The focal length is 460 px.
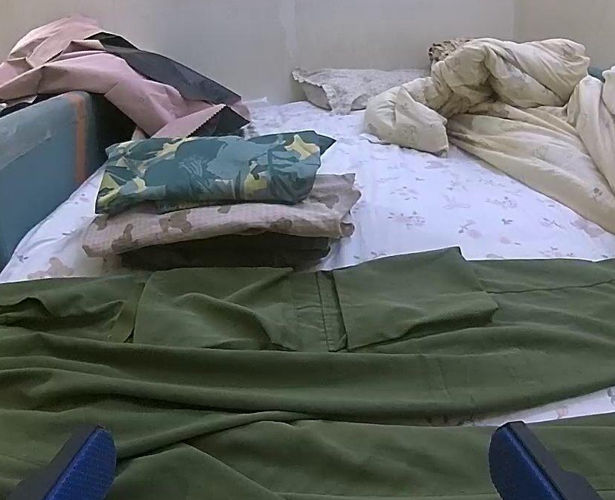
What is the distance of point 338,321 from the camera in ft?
1.531

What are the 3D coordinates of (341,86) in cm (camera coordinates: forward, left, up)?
(141.8, -10.9, 53.5)

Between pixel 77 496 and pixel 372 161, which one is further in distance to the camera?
pixel 372 161

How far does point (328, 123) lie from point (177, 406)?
104.9 cm

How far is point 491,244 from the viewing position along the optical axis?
59.2 centimetres

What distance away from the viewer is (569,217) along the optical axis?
0.664m

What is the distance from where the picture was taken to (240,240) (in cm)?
54.8

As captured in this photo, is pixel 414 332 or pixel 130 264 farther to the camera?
pixel 130 264

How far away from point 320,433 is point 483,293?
25.5 cm

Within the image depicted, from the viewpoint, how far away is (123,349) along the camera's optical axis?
0.393m

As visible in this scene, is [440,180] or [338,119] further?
[338,119]

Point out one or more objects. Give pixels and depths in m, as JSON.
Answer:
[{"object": "bed", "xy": [395, 192], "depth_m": 0.742}, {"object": "green pants", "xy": [321, 435], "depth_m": 0.310}]

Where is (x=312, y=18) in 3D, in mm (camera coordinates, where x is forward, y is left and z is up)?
(1531, -20, 859)

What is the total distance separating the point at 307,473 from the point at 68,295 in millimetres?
338

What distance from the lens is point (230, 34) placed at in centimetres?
151.9

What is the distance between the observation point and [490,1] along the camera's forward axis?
154.2 centimetres

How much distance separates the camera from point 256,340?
437mm

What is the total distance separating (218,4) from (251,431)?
156.8 centimetres
